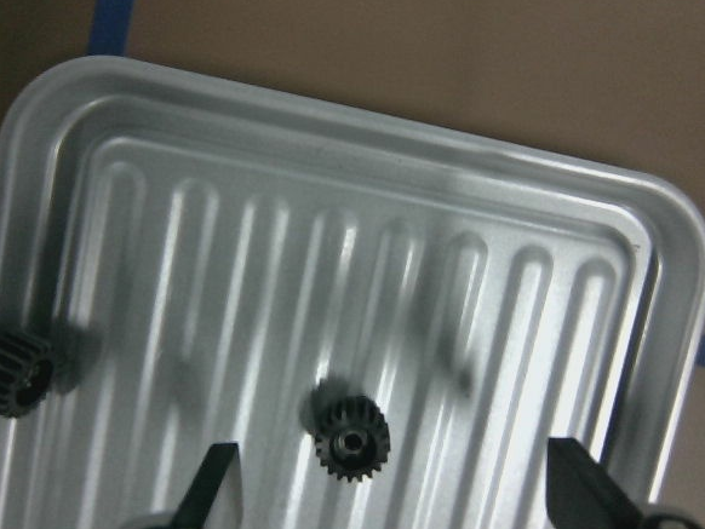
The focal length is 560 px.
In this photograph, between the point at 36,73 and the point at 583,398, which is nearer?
the point at 36,73

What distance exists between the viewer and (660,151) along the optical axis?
172mm

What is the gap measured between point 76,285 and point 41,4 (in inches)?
3.08

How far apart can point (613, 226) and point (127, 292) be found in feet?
0.477

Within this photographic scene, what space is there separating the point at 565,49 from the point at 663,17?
1.25 inches

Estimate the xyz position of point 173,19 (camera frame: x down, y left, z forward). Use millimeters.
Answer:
(-68, 50, 156)

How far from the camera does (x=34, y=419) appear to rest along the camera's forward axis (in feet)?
0.531

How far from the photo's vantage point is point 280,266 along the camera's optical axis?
16.4cm

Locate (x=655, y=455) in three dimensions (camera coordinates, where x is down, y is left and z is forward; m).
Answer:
(0.059, -0.093, 0.174)

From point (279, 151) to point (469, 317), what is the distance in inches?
2.95

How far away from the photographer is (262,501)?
0.172m

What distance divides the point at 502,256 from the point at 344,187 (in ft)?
0.169

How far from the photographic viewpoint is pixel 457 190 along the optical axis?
16.6 cm

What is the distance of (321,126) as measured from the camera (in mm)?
155

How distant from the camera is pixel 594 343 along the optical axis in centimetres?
17.5

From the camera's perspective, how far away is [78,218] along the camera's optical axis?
157 mm

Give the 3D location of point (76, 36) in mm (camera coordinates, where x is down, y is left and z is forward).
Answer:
(-63, 76, 154)

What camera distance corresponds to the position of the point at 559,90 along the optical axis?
6.57 inches

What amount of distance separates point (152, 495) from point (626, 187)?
16.8 centimetres
